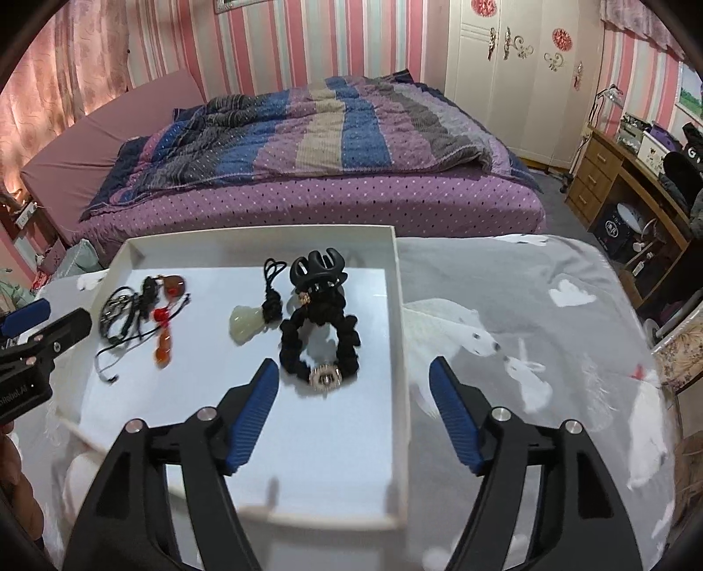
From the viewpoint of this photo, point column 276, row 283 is 248 millimetres away.
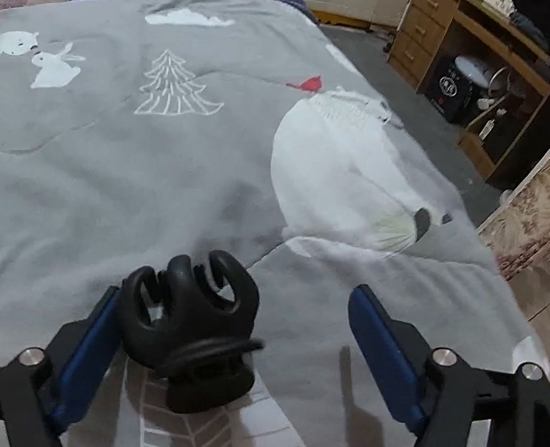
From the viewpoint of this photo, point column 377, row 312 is 97 millimetres away.
